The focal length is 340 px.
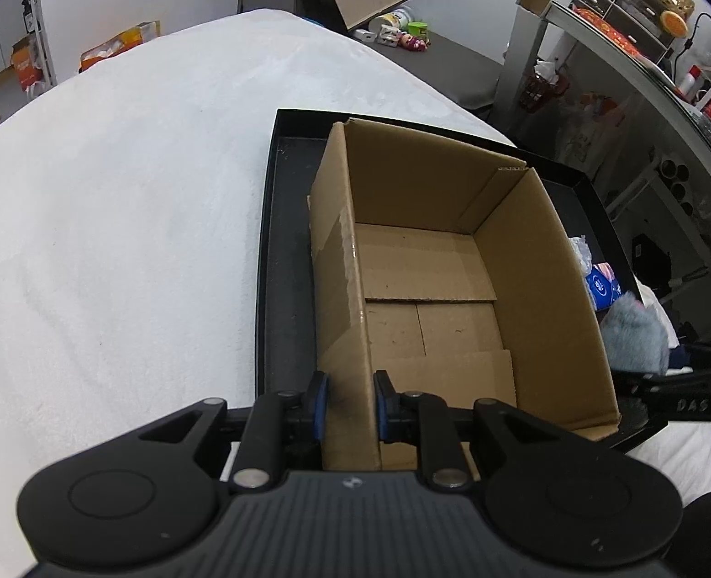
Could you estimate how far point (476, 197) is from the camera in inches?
9.47

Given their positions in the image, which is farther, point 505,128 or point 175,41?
point 505,128

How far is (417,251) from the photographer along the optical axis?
258 millimetres

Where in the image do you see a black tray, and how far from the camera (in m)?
(273, 267), 0.247 m

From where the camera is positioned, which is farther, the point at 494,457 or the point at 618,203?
the point at 618,203

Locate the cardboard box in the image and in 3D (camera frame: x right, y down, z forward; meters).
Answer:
(446, 276), at (0.070, -0.010, 0.253)

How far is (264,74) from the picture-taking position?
380 mm

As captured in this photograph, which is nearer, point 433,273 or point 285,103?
point 433,273

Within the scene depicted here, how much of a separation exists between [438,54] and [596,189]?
48.4cm

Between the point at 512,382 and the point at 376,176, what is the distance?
175mm

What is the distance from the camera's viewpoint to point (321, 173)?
7.67 inches

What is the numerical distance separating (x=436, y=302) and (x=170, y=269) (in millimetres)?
199

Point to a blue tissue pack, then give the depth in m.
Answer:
(603, 284), 0.302 m

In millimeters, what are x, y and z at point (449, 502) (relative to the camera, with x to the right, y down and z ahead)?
(17, 38, 51)

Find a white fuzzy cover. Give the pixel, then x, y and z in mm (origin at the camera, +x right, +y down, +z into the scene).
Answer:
(127,220), at (-193, -59, 238)

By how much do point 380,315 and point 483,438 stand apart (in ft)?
0.50

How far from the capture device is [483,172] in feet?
0.72

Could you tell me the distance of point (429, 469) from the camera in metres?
0.06

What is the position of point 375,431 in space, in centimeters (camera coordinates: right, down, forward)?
(0.7, 4.9, 11.1)

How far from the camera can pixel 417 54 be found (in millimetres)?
612

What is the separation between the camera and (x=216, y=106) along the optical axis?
33.1 centimetres
